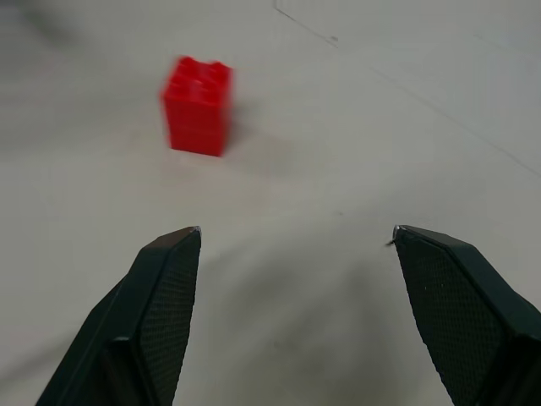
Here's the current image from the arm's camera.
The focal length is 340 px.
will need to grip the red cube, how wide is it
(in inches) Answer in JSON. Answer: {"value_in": 1.4}
